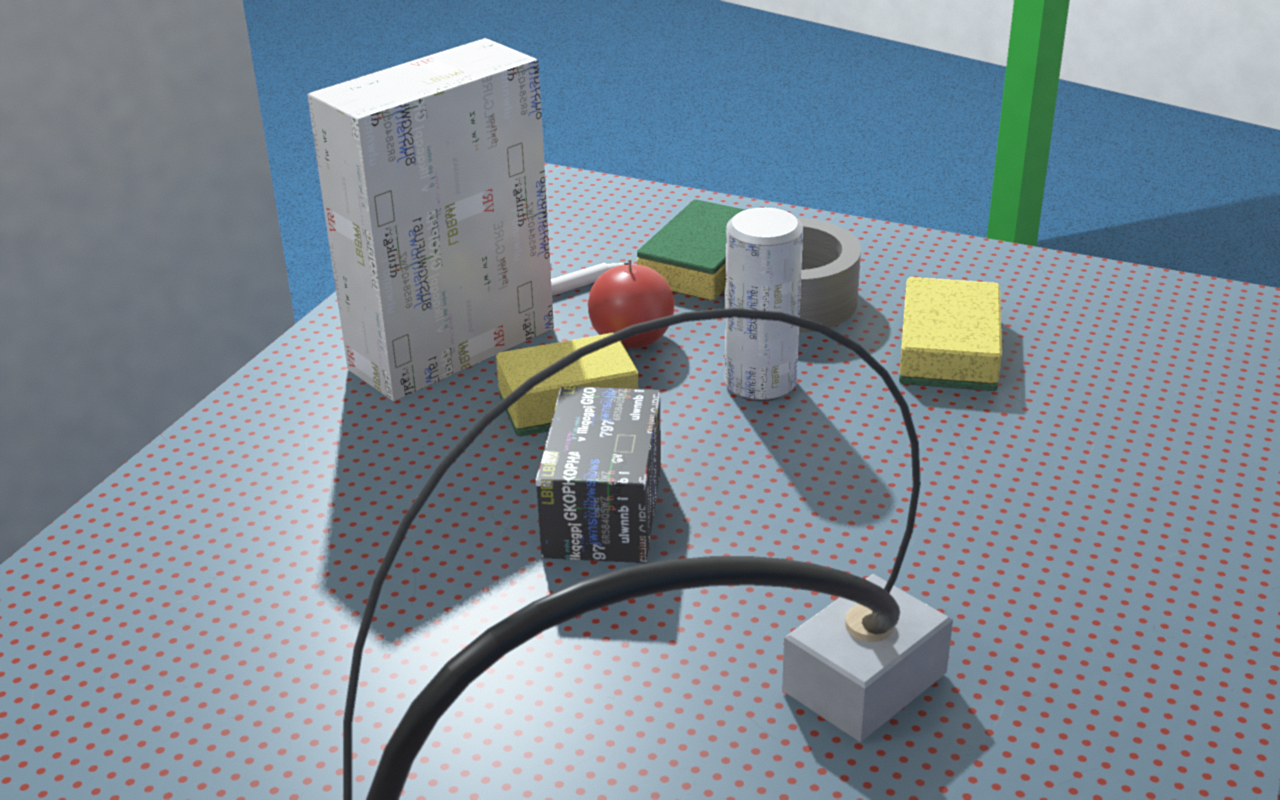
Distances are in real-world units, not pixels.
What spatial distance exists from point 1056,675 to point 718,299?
0.47 meters

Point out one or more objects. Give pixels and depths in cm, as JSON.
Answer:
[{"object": "box", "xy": [435, 213], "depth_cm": 109.2}]

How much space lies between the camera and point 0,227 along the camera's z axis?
1.31m

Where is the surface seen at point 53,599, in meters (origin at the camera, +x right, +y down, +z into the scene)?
(-0.363, 0.123, 0.956)

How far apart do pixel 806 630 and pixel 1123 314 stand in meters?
0.51

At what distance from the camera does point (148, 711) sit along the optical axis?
87.3 centimetres

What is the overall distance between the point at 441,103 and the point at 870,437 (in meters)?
0.38

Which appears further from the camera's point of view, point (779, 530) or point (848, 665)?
point (779, 530)

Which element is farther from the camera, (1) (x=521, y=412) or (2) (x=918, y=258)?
(2) (x=918, y=258)

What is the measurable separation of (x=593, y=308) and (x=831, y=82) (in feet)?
8.06

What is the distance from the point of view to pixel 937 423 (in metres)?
1.10

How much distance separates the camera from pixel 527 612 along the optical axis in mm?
574

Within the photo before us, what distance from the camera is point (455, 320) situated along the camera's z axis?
3.758 ft

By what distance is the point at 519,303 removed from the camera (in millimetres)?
1183

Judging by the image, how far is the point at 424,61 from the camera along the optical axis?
3.609ft

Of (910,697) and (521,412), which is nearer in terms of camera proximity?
(910,697)

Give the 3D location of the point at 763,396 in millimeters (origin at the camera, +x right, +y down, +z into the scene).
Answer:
(89, -3, 1120)

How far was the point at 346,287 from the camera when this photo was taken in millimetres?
1122
